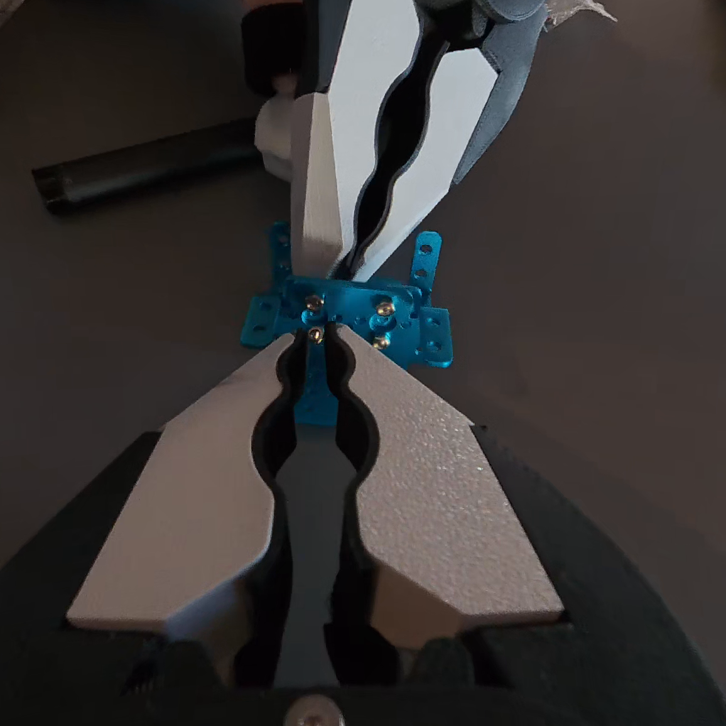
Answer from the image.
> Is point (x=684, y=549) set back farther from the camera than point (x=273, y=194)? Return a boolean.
False
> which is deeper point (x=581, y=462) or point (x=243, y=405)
Farther: point (x=581, y=462)
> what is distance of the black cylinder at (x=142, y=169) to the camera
The depth is 19.1 centimeters.
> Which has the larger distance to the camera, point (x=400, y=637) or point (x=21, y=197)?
Point (x=21, y=197) is further.
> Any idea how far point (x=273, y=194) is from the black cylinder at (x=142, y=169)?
Estimated: 5.1 centimeters.
